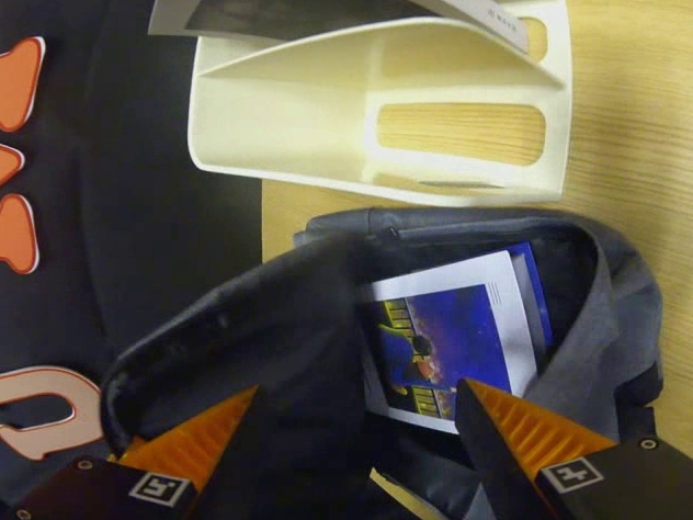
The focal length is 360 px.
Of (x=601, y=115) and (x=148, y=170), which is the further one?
(x=148, y=170)

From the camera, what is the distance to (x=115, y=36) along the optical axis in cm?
32.3

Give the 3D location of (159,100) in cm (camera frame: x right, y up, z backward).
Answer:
(-28.1, 27.1, -42.4)

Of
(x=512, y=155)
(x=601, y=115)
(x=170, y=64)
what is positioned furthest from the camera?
(x=170, y=64)

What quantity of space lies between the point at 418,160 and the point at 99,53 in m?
0.477

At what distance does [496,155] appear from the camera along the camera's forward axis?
0.777ft

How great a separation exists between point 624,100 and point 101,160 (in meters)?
0.586

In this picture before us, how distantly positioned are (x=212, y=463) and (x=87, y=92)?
1.741 ft

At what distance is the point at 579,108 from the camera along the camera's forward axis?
0.572 ft

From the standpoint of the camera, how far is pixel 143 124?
42.2 cm

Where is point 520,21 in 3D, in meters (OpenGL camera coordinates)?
(0.123, 0.192, -0.171)

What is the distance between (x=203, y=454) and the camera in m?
0.088

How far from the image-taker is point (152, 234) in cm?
49.3

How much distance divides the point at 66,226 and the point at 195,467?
49.0 centimetres

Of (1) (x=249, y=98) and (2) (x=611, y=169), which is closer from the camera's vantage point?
(2) (x=611, y=169)

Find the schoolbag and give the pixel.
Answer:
(599, 315)

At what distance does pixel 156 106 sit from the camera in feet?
1.397

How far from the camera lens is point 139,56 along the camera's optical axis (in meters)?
0.369
